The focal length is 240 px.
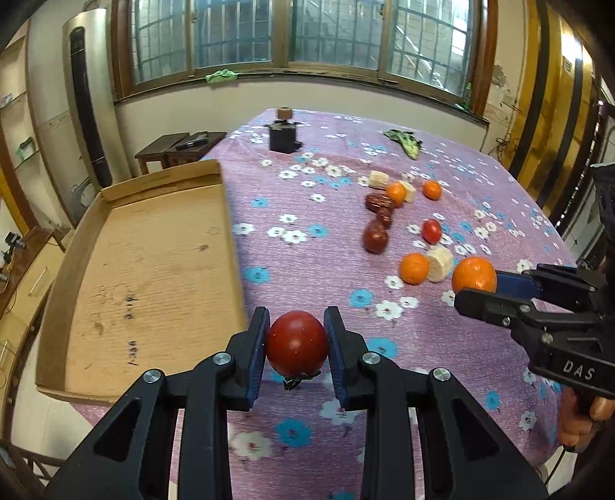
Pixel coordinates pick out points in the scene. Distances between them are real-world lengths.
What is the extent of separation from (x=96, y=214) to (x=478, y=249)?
0.561 metres

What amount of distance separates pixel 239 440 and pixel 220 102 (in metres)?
1.656

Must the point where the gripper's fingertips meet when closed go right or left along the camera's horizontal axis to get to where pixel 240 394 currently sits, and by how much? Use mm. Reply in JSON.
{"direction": "left", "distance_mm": 18}

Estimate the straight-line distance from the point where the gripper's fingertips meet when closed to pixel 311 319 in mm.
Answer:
26

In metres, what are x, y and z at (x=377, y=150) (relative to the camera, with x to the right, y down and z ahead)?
(0.190, -0.237, 0.495)

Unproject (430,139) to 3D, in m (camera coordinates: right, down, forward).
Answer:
(0.455, -0.383, 0.642)

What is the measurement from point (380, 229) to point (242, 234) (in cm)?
15.8

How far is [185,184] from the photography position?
1.021ft

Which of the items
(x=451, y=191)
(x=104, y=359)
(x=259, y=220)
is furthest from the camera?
(x=451, y=191)

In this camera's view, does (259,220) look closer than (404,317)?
No

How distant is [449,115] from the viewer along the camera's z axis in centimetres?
106.5

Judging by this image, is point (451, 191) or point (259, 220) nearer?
point (259, 220)

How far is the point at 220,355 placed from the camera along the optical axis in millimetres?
77

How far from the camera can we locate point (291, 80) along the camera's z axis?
3.739 ft

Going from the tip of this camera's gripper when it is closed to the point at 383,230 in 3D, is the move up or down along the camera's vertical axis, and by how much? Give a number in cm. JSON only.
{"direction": "up", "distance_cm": 5.9}

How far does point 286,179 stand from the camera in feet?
1.210

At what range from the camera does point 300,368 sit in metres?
0.094

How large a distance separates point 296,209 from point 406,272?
163 millimetres

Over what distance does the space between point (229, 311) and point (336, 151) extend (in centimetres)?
40.7

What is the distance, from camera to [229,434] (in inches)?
4.84

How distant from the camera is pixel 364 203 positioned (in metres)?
0.318

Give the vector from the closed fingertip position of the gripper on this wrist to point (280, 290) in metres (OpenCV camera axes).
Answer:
(-0.014, 0.001, 0.091)

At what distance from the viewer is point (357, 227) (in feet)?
0.962

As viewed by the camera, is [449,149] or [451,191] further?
[449,149]

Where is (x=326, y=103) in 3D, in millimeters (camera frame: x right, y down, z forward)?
(184, -893, 1213)

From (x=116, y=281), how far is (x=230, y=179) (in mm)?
236

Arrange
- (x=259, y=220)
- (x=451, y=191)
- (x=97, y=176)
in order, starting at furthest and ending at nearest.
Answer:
(x=97, y=176)
(x=451, y=191)
(x=259, y=220)
